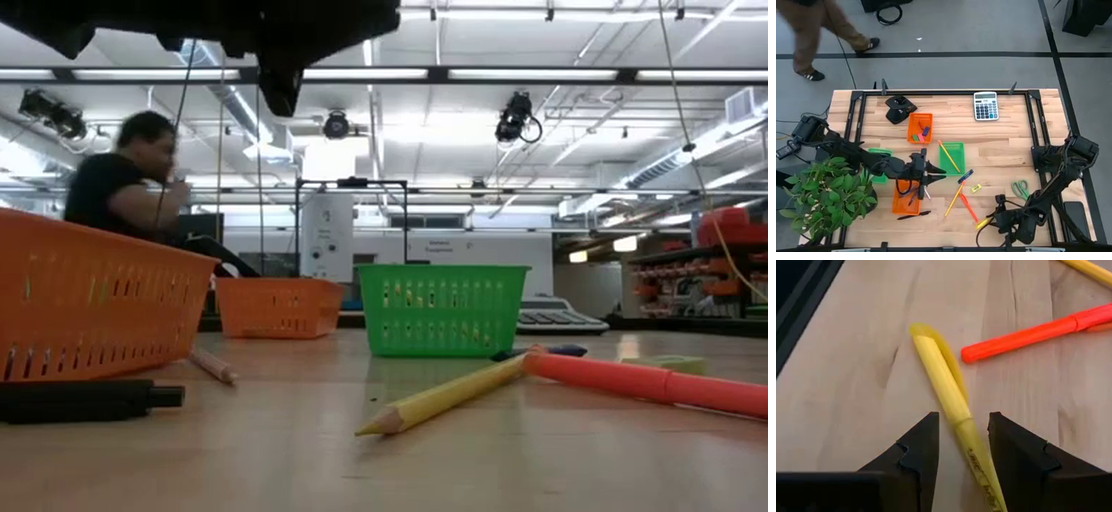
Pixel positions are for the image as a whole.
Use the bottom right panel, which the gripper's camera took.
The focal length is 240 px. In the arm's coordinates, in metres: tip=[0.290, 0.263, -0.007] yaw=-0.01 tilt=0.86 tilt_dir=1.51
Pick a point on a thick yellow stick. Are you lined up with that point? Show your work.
Thick yellow stick: at (940, 375)
Going straight down, the gripper lands at: (967, 423)
Gap right in the image ≈ -0.013 m
Gap up in the image ≈ 0.024 m
Image right, in the arm's axes = (cos(yaw), sin(yaw)) = (cos(-0.01), sin(-0.01)) = (1.000, -0.010)
Image up, in the arm's axes = (-sin(yaw), cos(yaw)) = (0.010, 1.000)
Move = gap right * image right + gap up * image up = -0.013 * (1.000, -0.010) + 0.024 * (0.010, 1.000) = (-0.013, 0.024) m
New position = tip + move = (0.290, 0.263) + (-0.013, 0.024) = (0.277, 0.287) m
Distance to move = sqrt((-0.013)^2 + 0.024^2) = 0.027 m
Lined up (within 0.02 m)? 0.027 >= 0.02, so no
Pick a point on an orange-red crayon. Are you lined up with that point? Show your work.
Orange-red crayon: at (1049, 326)
Going straight down, the gripper lands at: (967, 423)
Gap right in the image ≈ 0.052 m
Gap up in the image ≈ 0.063 m
Image right, in the arm's axes = (cos(yaw), sin(yaw)) = (cos(-0.01), sin(-0.01)) = (1.000, -0.010)
Image up, in the arm's axes = (-sin(yaw), cos(yaw)) = (0.010, 1.000)
Move = gap right * image right + gap up * image up = 0.052 * (1.000, -0.010) + 0.063 * (0.010, 1.000) = (0.053, 0.062) m
New position = tip + move = (0.290, 0.263) + (0.053, 0.062) = (0.343, 0.325) m
Distance to move = sqrt(0.053^2 + 0.062^2) = 0.082 m
Lined up (within 0.02 m)? 0.082 >= 0.02, so no
